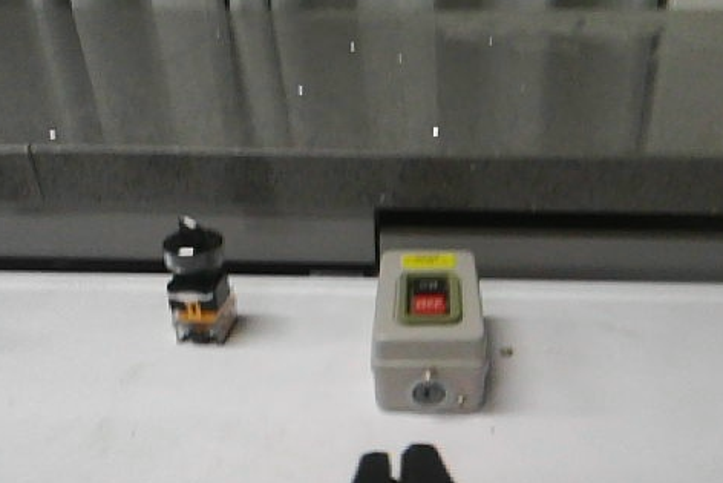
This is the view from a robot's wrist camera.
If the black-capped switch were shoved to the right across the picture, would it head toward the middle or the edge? the middle
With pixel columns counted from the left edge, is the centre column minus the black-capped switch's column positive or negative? positive
